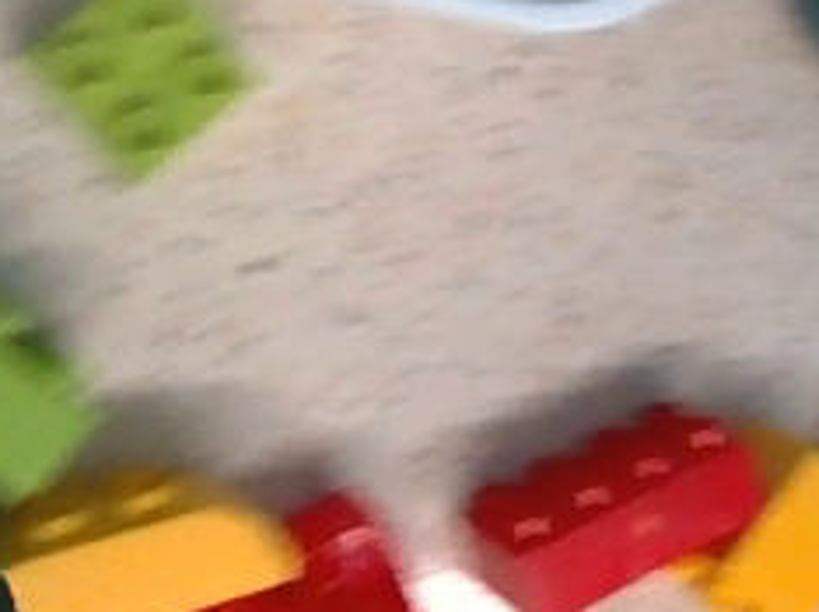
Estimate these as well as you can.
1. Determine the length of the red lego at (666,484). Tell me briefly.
I'd say 2.6 inches.
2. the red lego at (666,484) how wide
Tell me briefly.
Looks like 1.3 inches.
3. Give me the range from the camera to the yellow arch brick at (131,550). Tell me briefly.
The camera is 9.7 inches from the yellow arch brick at (131,550).
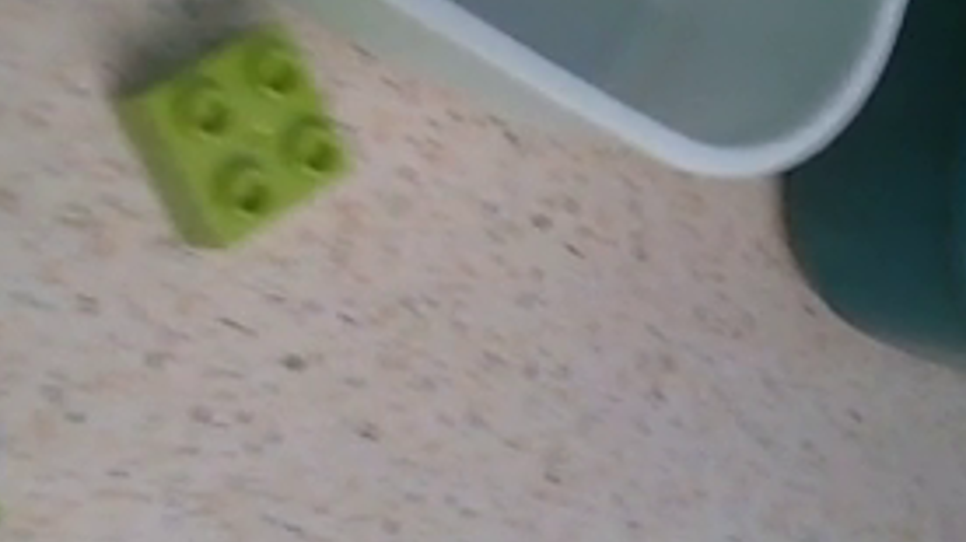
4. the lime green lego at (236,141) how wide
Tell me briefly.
Looks like 1.3 inches.
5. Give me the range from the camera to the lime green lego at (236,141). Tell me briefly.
The camera is 9.8 inches from the lime green lego at (236,141).
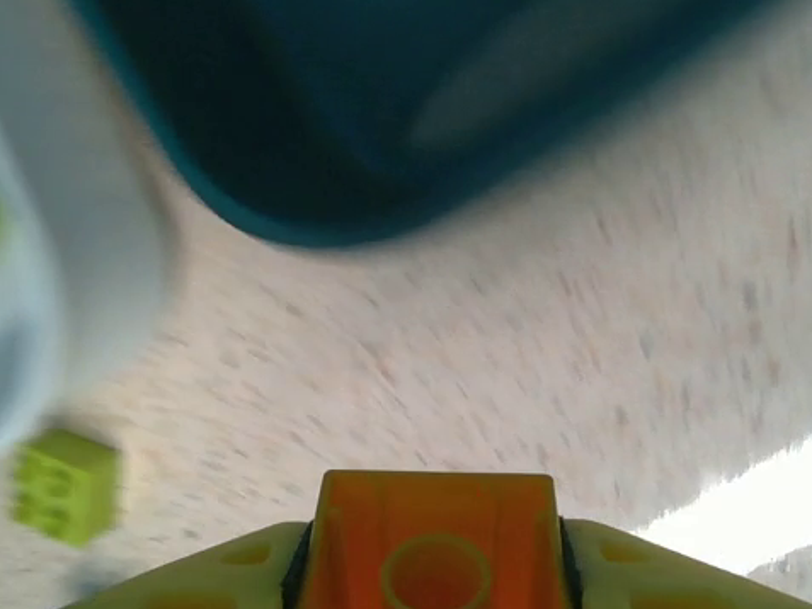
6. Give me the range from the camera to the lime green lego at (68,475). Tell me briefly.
The camera is 9.1 inches from the lime green lego at (68,475).
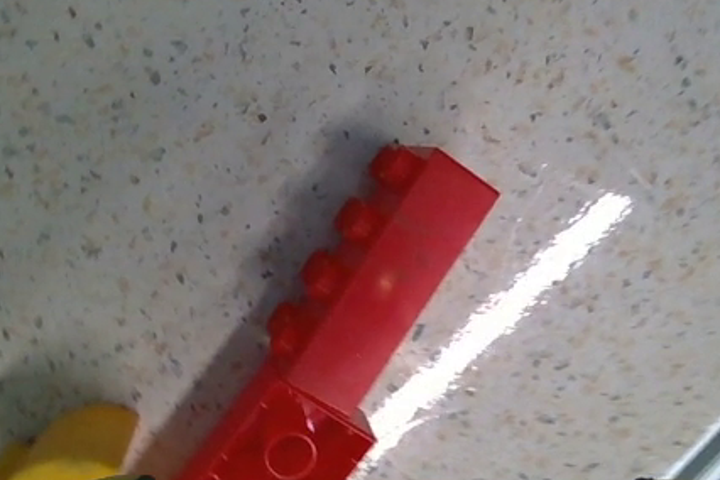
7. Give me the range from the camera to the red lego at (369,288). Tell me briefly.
The camera is 5.9 inches from the red lego at (369,288).
